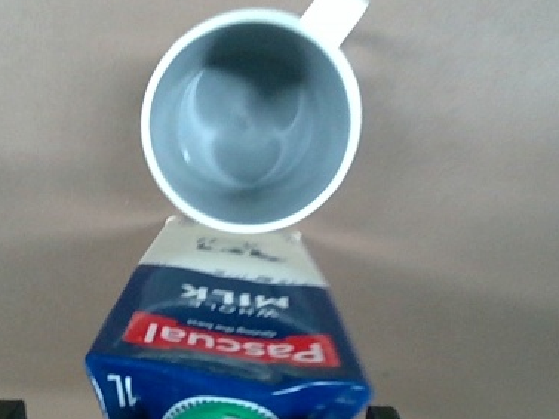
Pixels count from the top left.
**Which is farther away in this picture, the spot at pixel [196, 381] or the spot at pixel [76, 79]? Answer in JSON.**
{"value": "spot at pixel [76, 79]"}

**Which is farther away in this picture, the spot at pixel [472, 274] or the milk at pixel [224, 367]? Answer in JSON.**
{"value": "spot at pixel [472, 274]"}

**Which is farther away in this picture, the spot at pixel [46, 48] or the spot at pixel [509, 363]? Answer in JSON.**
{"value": "spot at pixel [509, 363]"}

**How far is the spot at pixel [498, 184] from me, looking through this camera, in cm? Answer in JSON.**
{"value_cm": 32.2}

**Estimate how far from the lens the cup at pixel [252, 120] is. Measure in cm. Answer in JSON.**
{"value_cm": 30.8}

